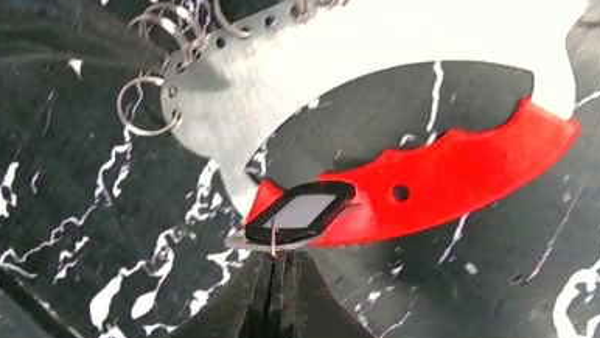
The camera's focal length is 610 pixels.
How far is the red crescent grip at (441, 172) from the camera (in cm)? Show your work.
True size ≈ 2.6 cm
Opposite edges: (431, 144), (458, 217)
Size in the image = sqrt((458 - 431)^2 + (217 - 144)^2) = 78 px
Depth = focal length * true size / size in the image = 610 * 2.6 / 78 = 20.3 cm
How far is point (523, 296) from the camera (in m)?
0.206
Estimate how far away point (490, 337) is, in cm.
21.2
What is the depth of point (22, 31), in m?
0.152
